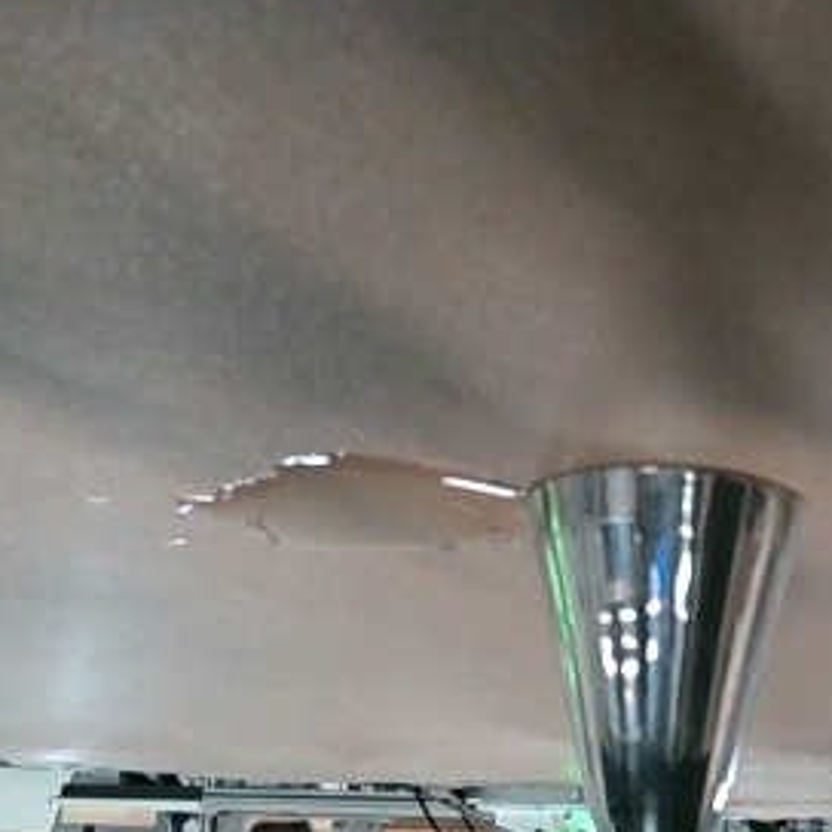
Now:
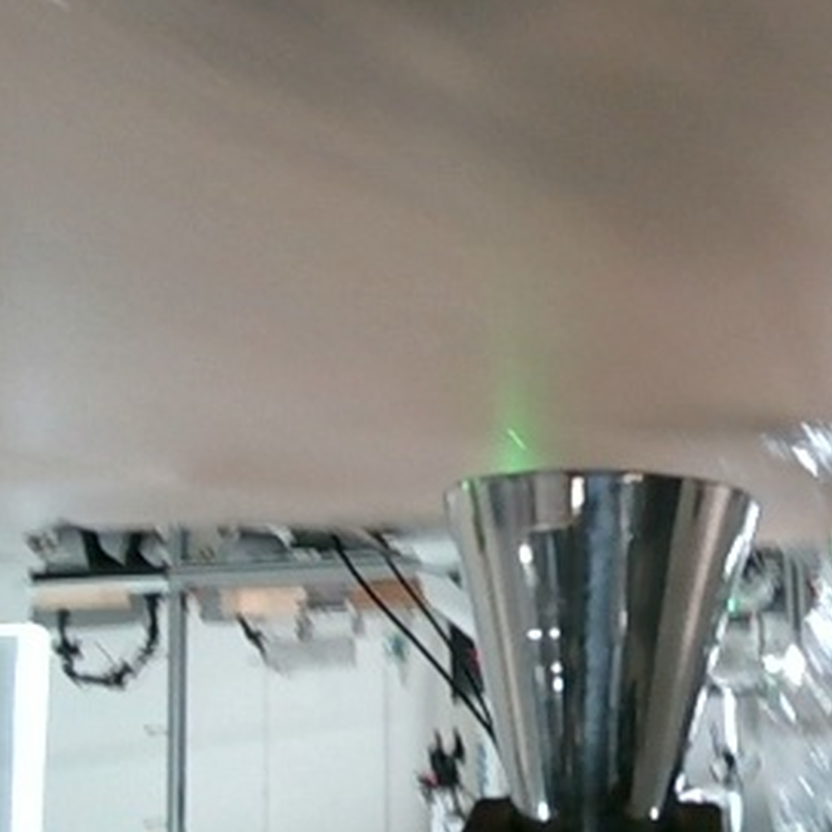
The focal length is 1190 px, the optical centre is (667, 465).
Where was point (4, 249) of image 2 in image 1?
[409, 658]
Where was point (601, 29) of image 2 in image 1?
out of view
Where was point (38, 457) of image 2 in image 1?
[241, 740]
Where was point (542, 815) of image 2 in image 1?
moved
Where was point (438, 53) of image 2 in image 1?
[829, 614]
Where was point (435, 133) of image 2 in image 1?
[789, 635]
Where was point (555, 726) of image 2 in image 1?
moved
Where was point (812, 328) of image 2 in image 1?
out of view
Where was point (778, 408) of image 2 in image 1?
out of view
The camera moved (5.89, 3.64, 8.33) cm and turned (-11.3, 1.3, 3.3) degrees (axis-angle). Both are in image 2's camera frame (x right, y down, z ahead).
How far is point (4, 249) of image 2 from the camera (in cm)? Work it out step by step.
In image 1: (409, 658)
Lens distortion: small
Without the rotation = (409, 658) rotated by (11.3, -1.3, -3.3) degrees = (389, 437)
Disparity in x = 389 - 4 = 385 px
Pixels from centre = 389 - 667 = -278 px
Depth = (focal length × move right - pixels from centre × move ahead) / disparity = (1190 × 5.89 - (-278) × 8.33) / 385 = (7009.1 - (-2315.74)) / 385 = 9324.84 / 385 = 24.2 cm
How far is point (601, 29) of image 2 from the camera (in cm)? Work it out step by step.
In image 1: out of view, so can't triangulate
Estimated depth ≈ 15.5 cm
